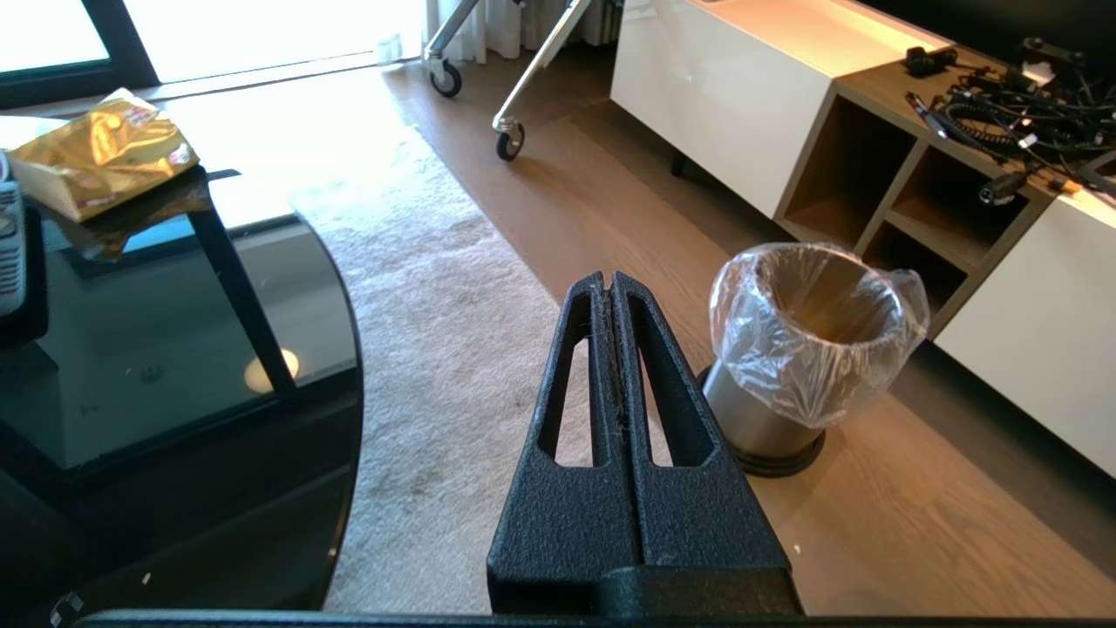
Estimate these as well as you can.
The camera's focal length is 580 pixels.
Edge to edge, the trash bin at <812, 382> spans 22.6 cm.
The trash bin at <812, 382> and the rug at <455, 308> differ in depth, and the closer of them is the trash bin.
